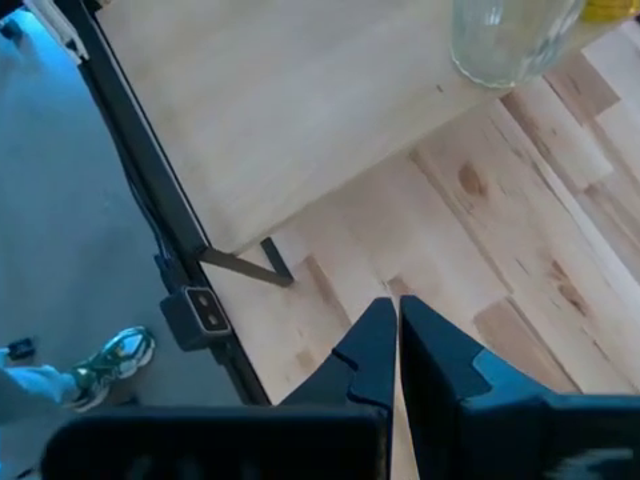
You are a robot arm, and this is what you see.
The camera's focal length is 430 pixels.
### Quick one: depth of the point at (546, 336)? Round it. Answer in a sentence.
Relative to the camera, the point at (546, 336) sits at a depth of 0.3 m.

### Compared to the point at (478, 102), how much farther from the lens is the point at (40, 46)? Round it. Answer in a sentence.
Along the optical axis, the point at (40, 46) is offset behind the point at (478, 102) by 1.3 m.

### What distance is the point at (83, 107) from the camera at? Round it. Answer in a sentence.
The z-distance from the camera to the point at (83, 107) is 1.5 m.

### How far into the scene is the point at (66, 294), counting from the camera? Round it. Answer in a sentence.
The point at (66, 294) sits 1.4 m from the camera.

